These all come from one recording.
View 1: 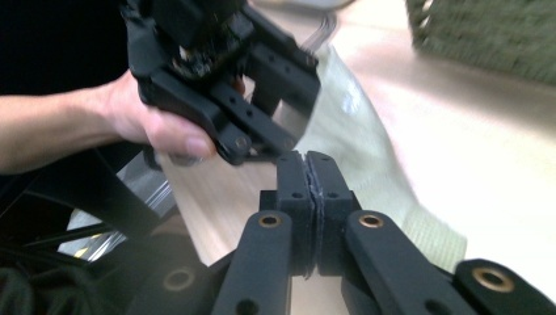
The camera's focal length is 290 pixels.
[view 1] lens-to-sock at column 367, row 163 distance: 4.9 inches
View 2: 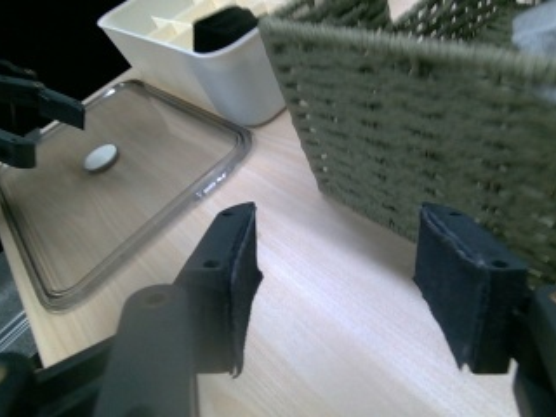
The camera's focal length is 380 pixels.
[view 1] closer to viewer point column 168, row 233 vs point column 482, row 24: Point column 482, row 24
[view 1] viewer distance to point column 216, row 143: 5.3 inches
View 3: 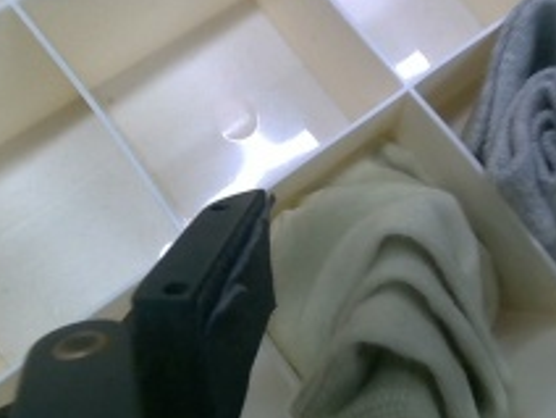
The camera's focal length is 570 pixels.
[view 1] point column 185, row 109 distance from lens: 5.1 inches
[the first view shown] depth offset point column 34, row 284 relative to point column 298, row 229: 6.8 inches
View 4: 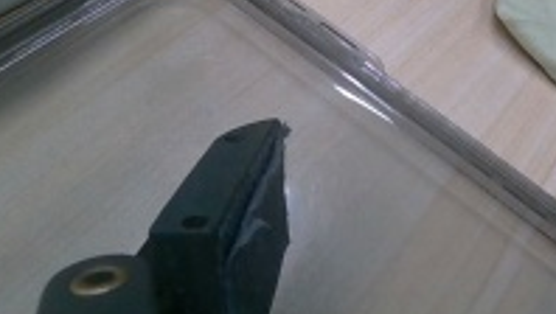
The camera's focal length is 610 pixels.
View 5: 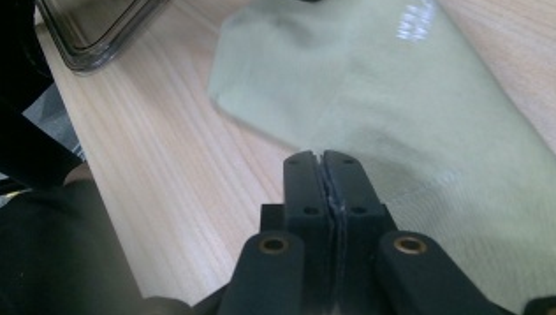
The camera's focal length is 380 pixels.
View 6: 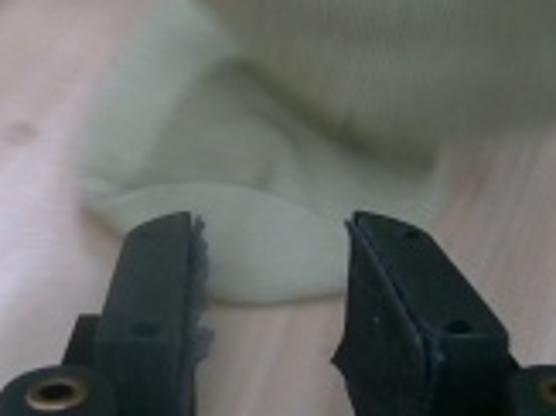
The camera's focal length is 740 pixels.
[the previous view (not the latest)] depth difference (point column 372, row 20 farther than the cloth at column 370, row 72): 1.0 inches
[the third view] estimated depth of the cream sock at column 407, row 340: 3.6 inches
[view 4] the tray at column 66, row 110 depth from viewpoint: 6.1 inches
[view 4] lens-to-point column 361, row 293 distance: 5.5 inches
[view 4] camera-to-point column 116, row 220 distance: 5.7 inches
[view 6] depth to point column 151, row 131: 6.0 inches
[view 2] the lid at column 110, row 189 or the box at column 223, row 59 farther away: The lid
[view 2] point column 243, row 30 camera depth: 11.6 inches
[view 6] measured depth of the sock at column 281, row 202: 5.5 inches
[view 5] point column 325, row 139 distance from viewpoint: 4.1 inches
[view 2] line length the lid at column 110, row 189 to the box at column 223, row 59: 6.4 inches
